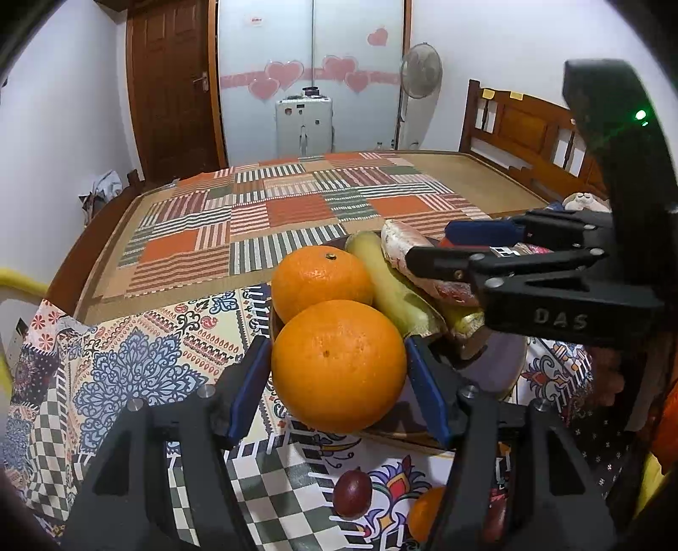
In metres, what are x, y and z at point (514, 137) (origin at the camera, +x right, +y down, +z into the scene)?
(0.949, -0.740, 1.035)

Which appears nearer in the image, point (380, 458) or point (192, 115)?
point (380, 458)

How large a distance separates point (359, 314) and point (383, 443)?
8.6 cm

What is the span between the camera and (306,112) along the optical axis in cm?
138.6

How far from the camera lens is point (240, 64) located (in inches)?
51.34

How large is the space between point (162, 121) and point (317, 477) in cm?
276.7

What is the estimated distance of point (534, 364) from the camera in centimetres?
16.2

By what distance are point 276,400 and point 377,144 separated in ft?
7.42

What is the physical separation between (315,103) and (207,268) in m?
1.33

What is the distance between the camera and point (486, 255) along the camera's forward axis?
4.21 inches

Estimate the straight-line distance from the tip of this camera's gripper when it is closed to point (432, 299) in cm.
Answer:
6.9

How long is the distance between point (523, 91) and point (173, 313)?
64.73 inches

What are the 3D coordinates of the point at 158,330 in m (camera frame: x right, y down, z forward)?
(-0.165, 0.052, 0.191)

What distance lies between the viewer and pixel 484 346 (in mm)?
166

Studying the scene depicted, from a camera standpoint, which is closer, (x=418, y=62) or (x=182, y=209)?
(x=182, y=209)

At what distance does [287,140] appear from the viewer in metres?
1.50

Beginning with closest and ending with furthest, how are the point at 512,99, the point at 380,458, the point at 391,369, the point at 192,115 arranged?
the point at 391,369 < the point at 380,458 < the point at 512,99 < the point at 192,115

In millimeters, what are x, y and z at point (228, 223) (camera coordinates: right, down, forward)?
(-317, -141, 682)

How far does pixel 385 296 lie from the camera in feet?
0.56

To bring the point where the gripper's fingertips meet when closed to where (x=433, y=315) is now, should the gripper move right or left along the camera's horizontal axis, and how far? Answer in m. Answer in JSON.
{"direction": "right", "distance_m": 0.057}

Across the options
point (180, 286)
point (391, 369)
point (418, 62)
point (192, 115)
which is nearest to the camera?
point (391, 369)

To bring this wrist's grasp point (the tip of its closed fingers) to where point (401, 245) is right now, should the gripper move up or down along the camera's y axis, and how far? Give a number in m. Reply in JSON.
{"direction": "up", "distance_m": 0.053}

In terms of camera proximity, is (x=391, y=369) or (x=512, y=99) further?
(x=512, y=99)

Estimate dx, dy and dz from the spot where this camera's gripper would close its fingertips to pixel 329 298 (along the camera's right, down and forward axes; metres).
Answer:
(-0.005, -0.021, 0.015)

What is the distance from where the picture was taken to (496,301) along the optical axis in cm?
7.9

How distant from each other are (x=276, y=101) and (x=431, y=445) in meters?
2.07

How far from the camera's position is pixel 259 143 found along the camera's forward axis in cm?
175.1
